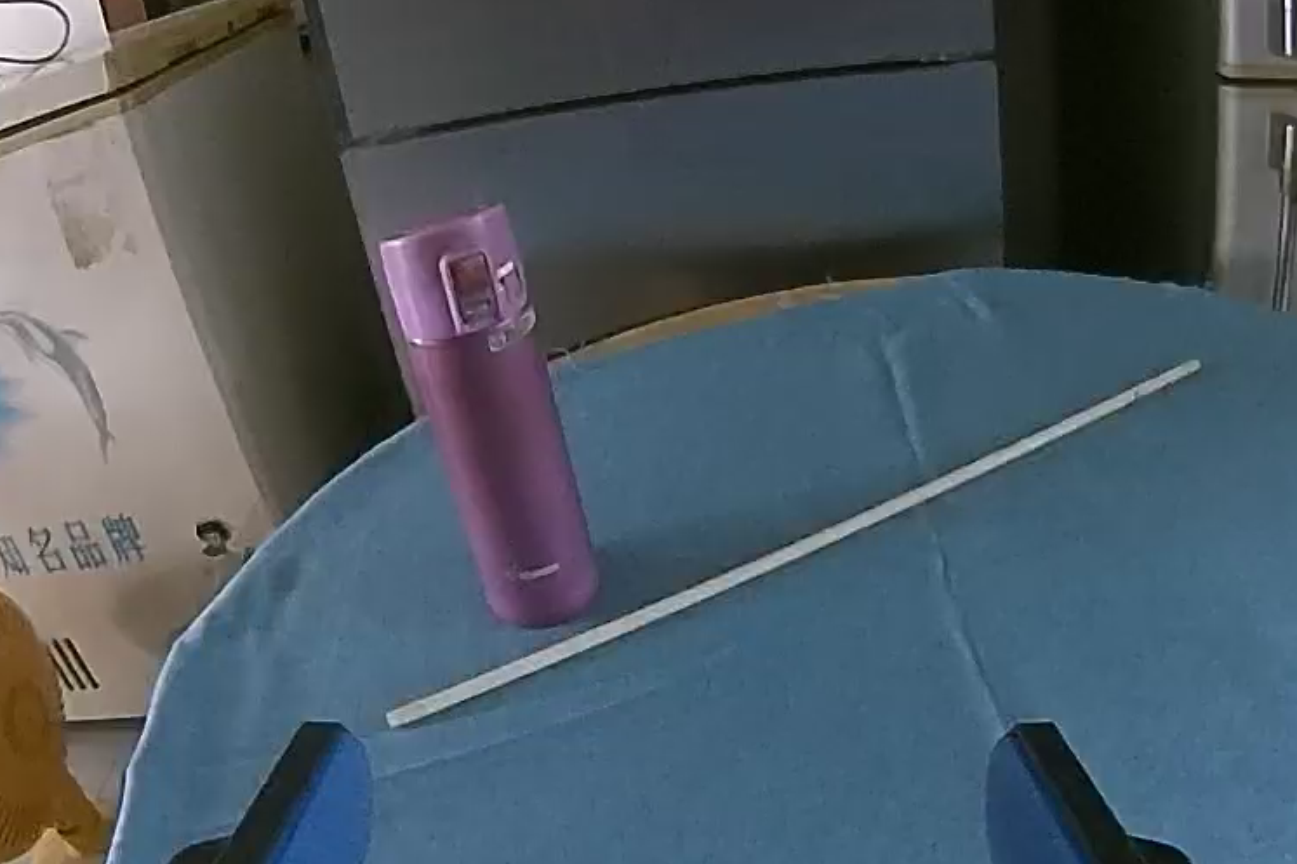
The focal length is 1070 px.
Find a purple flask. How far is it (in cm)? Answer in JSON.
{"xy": [456, 284], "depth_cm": 46.0}
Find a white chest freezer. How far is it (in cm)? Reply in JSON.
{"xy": [49, 346], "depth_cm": 103.4}
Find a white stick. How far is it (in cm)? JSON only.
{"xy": [445, 699], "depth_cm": 52.3}
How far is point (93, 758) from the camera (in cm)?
132.9
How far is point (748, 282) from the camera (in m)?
0.94
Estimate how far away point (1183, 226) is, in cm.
103.8
